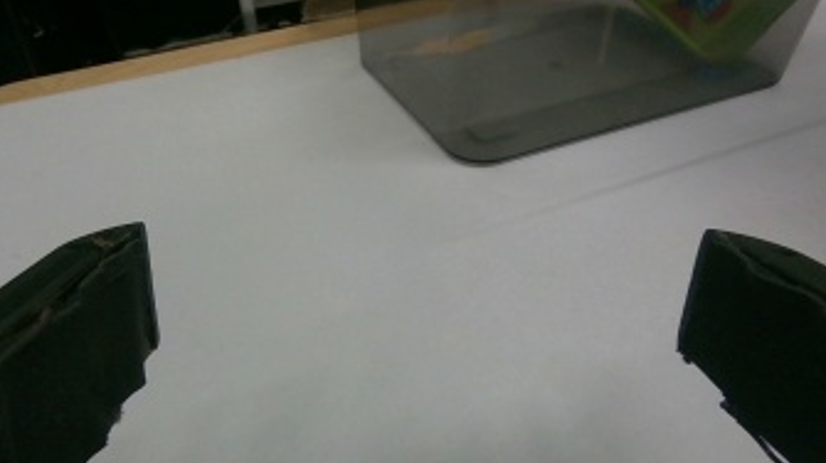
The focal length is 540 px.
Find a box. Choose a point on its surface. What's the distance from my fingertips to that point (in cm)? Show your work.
Where the fingertips would meet: at (413, 262), depth ≈ 11.4 cm
Box: at (538, 45), depth ≈ 24.0 cm
Forward = object depth − fingertip depth = 24.0 − 11.4 = 12.6 cm
Right of the fingertips ≈ 6.7 cm
Down from the fingertips ≈ -8.9 cm
Straight-line distance = √(forward² + right² + down²) = √(12.6² + 6.7² + (-8.9)²) = 16.8 cm
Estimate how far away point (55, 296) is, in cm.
6.6
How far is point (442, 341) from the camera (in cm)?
19.3
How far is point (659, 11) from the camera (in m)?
0.252
